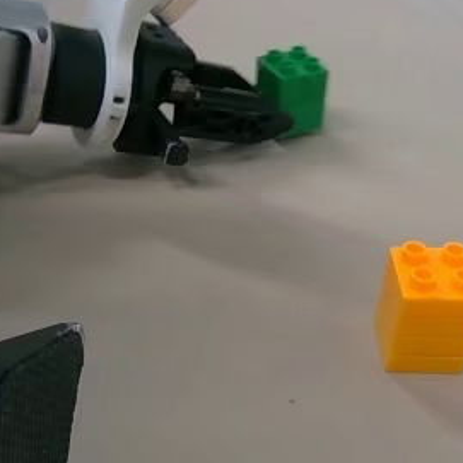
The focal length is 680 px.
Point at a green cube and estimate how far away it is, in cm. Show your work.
Location: (293, 77)
Edge pixels: (292, 48), (292, 135)
Size in pixels = 135 - 48 = 87 px
Actual size ≈ 5.0 cm
Distance from the camera = focal length · actual size / size in pixels = 680 · 5.0 / 87 = 39.1 cm
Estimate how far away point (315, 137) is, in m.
0.400
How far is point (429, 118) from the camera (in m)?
0.431
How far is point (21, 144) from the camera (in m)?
0.367
